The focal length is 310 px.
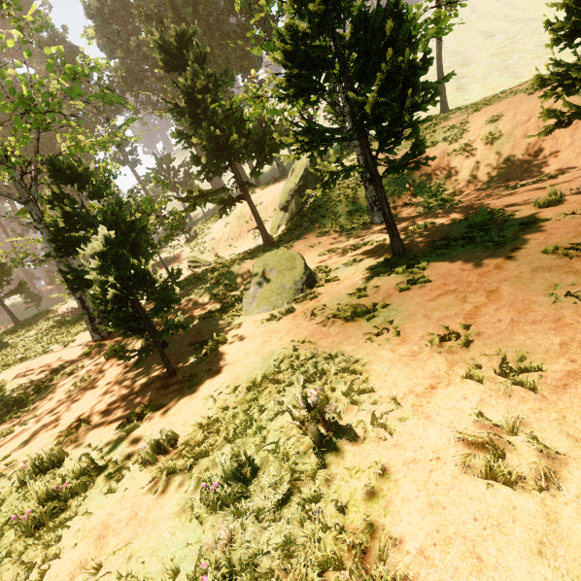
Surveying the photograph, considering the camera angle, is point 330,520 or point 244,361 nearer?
point 330,520

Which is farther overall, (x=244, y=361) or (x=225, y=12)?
(x=225, y=12)

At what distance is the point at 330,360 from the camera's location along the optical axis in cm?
554

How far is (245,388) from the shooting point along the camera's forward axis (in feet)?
18.8

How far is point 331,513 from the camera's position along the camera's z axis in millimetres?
2980

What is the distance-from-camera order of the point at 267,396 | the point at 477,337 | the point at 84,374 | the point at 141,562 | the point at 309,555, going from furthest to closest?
the point at 84,374, the point at 267,396, the point at 477,337, the point at 141,562, the point at 309,555

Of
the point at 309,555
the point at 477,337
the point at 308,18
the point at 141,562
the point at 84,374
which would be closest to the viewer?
the point at 309,555

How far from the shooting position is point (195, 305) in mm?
12813

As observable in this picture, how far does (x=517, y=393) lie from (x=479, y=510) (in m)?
1.47

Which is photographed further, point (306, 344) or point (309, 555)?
point (306, 344)

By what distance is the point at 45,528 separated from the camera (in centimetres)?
417

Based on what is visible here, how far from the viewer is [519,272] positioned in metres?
5.86

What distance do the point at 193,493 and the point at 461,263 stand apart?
6986mm

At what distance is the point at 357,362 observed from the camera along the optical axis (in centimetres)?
516

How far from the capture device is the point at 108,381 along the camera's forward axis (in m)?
9.16

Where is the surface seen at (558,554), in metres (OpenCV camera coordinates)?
(1.84, 1.82, 2.14)

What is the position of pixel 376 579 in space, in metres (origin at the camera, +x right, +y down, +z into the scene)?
(0.66, 2.23, 2.40)

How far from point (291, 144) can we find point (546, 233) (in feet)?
22.2

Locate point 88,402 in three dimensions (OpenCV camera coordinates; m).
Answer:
(-5.31, 2.96, 8.19)

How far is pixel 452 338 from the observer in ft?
15.6

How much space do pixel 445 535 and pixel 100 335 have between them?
1408cm

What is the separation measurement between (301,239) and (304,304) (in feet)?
27.7

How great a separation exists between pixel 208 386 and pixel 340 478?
3.78m
